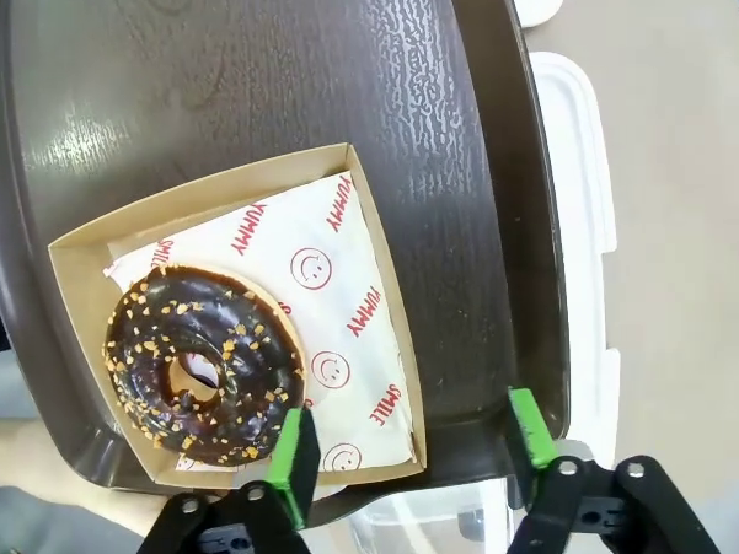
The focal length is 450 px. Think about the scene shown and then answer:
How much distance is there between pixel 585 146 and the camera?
341mm

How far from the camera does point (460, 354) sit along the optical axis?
0.222m

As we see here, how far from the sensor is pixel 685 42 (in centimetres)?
31.8

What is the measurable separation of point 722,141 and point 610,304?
0.708 ft

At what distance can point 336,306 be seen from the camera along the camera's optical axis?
0.551ft

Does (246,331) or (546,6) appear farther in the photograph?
(546,6)

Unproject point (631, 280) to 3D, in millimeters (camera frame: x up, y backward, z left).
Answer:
(-2, -388, -259)

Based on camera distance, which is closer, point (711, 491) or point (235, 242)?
point (235, 242)

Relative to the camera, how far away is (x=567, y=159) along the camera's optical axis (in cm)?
35.8

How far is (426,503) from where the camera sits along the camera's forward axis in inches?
17.91

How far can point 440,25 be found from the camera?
169 mm

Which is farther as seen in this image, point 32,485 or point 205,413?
point 32,485

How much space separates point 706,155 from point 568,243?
0.610ft

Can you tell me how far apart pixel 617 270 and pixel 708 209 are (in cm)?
12.8

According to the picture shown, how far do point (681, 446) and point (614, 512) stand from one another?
510 mm

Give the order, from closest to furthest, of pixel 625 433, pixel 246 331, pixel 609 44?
1. pixel 246 331
2. pixel 609 44
3. pixel 625 433

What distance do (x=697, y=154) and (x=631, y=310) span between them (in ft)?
0.577

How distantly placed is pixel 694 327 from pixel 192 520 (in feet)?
1.648

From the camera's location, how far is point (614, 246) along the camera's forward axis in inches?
14.03

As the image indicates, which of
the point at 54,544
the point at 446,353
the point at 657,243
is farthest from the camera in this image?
the point at 54,544

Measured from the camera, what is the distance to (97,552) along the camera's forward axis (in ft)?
5.477

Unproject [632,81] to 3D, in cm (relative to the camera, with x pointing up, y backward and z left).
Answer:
(18.4, -33.8, -24.5)

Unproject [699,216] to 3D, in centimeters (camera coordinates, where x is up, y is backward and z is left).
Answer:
(6.4, -36.3, -33.5)
